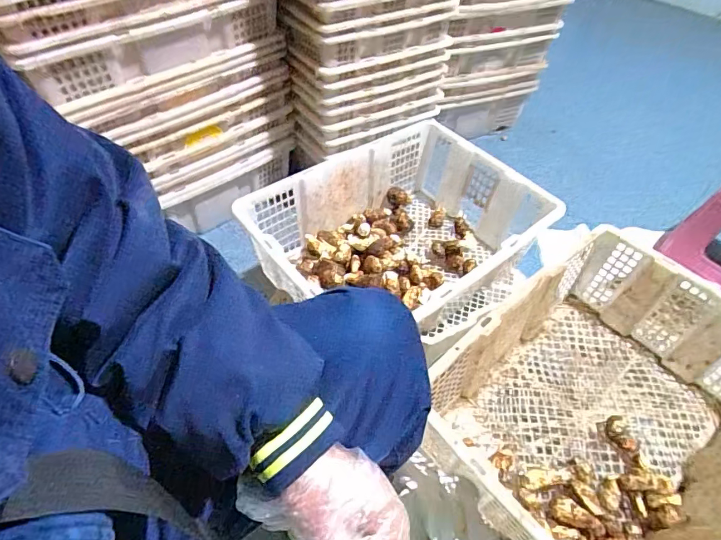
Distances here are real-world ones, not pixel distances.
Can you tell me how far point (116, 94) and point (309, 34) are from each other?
0.391 meters

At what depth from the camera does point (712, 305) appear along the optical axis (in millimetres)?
635

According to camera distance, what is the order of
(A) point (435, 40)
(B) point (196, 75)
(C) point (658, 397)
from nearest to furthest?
(C) point (658, 397) → (B) point (196, 75) → (A) point (435, 40)

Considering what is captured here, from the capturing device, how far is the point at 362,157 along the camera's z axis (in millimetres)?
857

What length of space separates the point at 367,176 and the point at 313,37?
1.021ft

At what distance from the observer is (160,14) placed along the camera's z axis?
76.4 centimetres

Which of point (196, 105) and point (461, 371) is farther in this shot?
point (196, 105)

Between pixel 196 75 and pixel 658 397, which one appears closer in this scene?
pixel 658 397

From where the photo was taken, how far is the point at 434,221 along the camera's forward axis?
3.048 feet

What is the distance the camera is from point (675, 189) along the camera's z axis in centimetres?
135.1

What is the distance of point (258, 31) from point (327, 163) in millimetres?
350

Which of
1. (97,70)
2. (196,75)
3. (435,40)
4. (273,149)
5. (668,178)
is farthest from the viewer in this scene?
(668,178)

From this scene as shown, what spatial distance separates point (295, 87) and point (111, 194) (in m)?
0.835

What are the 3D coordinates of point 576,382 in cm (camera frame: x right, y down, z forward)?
(34.8, 18.1, 70.3)

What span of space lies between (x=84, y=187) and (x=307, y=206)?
574mm

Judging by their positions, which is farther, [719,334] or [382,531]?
[719,334]

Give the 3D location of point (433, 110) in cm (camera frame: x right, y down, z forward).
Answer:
(19.3, -41.7, 114.5)

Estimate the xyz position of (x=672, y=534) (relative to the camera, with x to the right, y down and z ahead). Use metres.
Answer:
(0.373, 0.316, 0.519)

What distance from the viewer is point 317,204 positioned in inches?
33.33

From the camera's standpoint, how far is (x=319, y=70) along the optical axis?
0.941 m

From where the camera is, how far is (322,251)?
2.626 feet

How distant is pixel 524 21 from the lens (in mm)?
1126

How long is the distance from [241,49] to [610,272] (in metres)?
0.827
